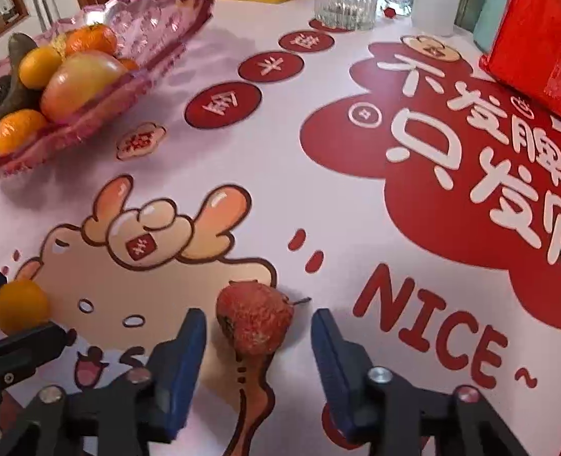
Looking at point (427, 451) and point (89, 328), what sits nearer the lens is point (427, 451).
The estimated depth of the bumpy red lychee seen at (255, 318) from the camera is 111 mm.
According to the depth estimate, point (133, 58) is 244 mm from the camera.
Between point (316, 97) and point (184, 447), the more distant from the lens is point (316, 97).
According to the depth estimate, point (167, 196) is 173 mm from the camera.
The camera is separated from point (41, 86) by 152 mm.
